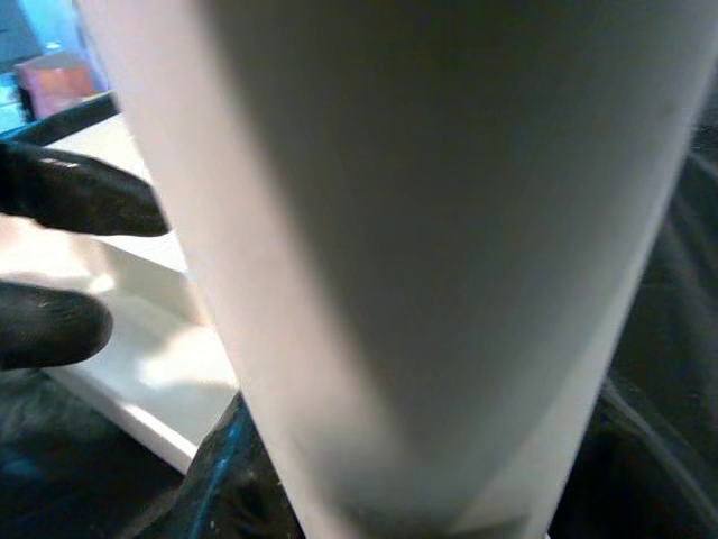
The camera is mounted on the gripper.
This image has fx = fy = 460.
Q1. please estimate depth for the surface at [306, 510]
Use inches.
A1. 2.4 inches

Q2. please estimate depth for the surface at [610, 441]
Use inches.
A2. 2.4 inches

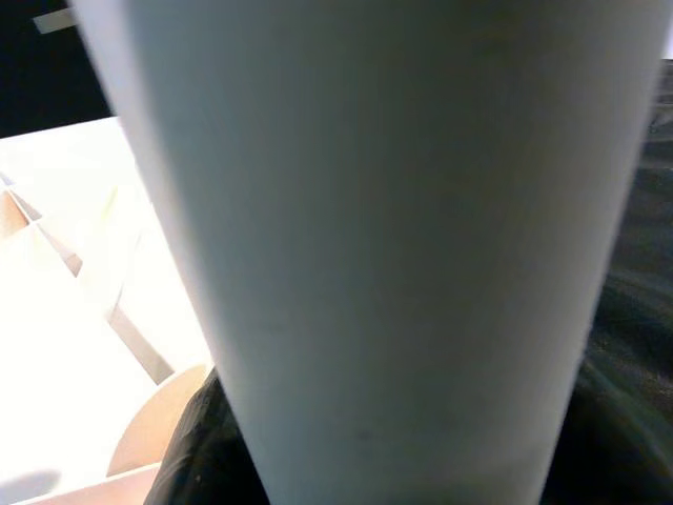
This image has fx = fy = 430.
Q3. please estimate depth for the surface at [329, 357]
Use inches.
A3. 2.0 inches

Q4. please estimate depth for the surface at [191, 76]
Use inches.
A4. 1.7 inches

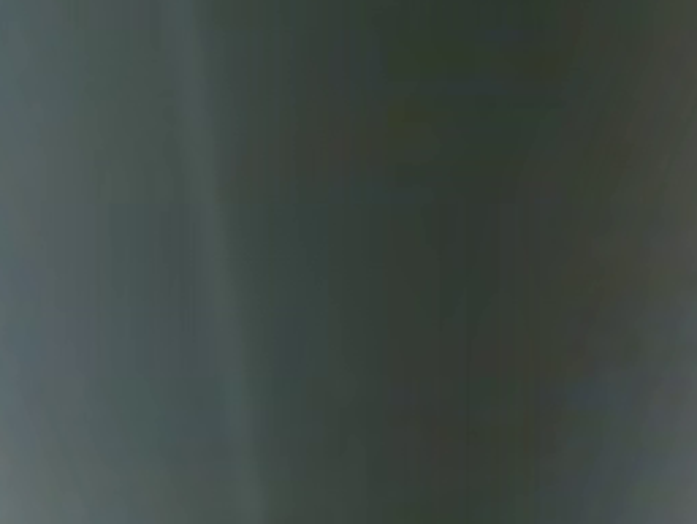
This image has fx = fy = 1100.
Q5. please estimate depth for the surface at [356, 351]
Use inches.
A5. 1.9 inches

Q6. please estimate depth for the surface at [394, 384]
Use inches.
A6. 1.9 inches

